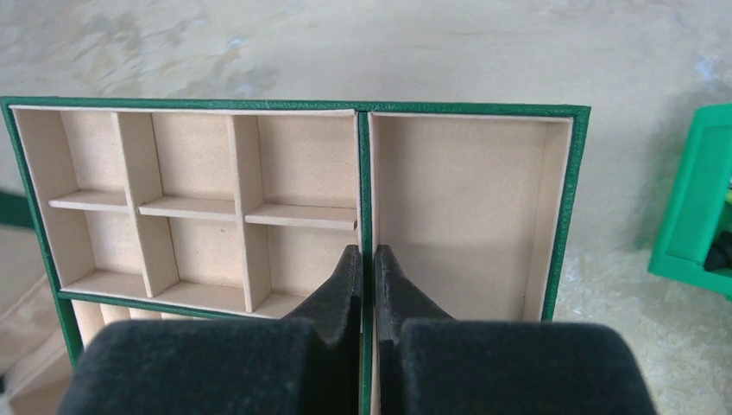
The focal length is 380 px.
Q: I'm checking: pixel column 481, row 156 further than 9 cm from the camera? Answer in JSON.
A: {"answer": true}
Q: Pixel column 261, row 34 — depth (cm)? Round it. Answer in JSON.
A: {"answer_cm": 37}
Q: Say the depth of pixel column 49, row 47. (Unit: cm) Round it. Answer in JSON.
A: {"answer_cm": 43}
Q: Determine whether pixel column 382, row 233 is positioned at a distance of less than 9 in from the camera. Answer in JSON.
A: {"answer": true}
